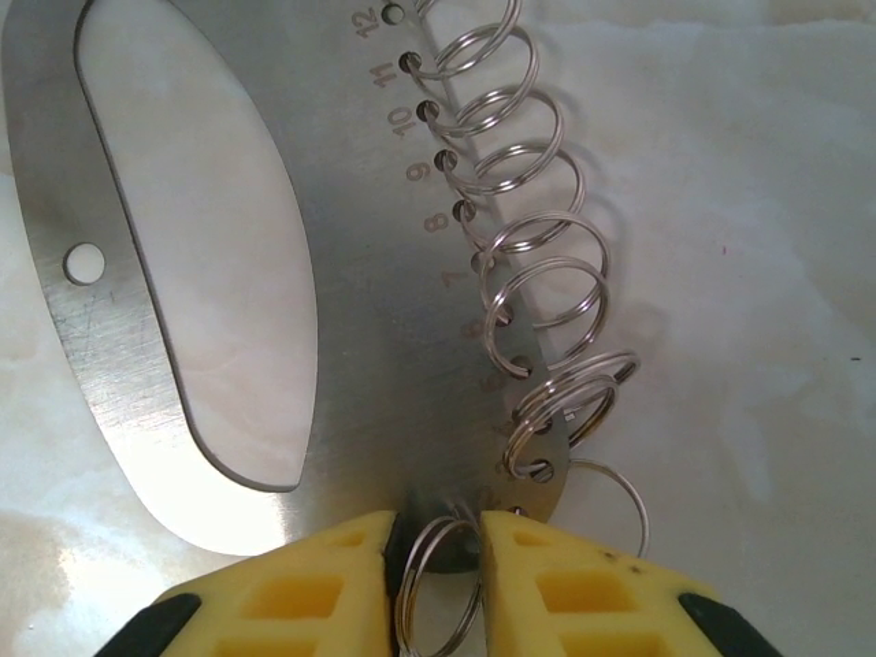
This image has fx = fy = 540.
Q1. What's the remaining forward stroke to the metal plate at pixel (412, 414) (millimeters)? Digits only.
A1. 12

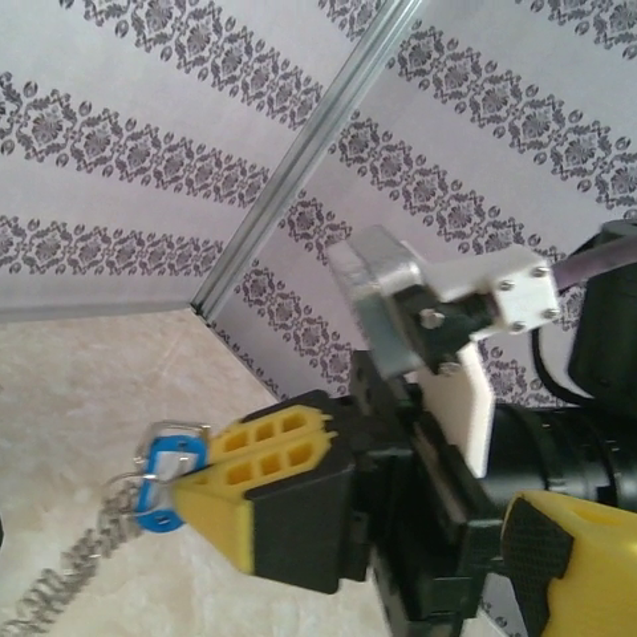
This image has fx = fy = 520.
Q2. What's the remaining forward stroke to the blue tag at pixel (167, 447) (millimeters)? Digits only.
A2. 82

